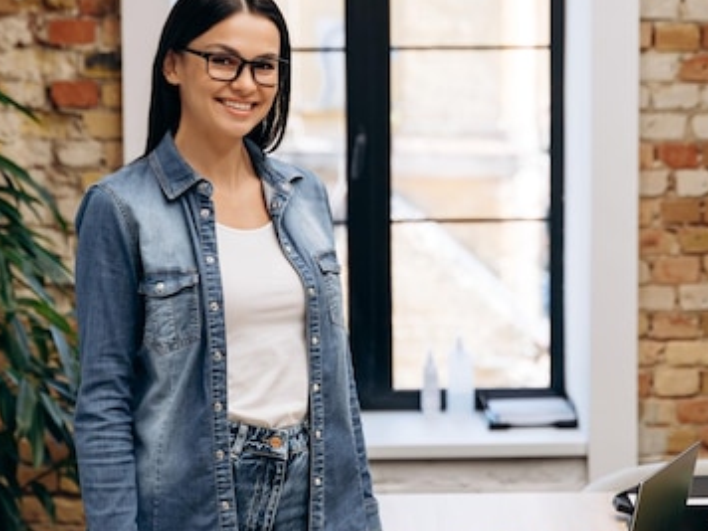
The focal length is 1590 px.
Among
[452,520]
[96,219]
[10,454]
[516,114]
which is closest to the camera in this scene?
[96,219]

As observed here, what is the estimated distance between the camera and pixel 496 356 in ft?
15.2

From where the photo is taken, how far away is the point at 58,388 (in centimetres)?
385

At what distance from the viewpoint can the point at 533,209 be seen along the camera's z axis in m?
4.58

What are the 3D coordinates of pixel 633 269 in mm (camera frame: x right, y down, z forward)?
(731, 10, 4144)

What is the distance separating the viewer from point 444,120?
4544 millimetres

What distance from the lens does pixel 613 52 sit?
4098 mm

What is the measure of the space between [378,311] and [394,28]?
81 cm

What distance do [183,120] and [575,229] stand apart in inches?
80.6

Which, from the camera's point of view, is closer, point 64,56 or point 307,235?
point 307,235

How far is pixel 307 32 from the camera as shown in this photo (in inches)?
178

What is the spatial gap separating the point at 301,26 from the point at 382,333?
2.96 ft

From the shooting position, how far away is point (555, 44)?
14.8 ft

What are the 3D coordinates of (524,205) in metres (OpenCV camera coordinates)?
(0.49, -0.17, 4.58)

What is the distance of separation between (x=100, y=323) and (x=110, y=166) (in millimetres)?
1903

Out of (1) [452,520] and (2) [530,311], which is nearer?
(1) [452,520]

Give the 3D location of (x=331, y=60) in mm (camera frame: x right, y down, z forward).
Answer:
(-65, -581, 4519)

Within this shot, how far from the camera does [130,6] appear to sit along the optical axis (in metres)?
4.09

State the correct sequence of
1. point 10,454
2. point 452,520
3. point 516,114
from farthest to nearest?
point 516,114
point 10,454
point 452,520

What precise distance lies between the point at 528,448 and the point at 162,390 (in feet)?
6.41

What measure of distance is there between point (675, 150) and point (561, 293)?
1.99ft

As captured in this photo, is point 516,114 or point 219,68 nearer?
point 219,68

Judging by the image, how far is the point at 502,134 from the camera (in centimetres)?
456
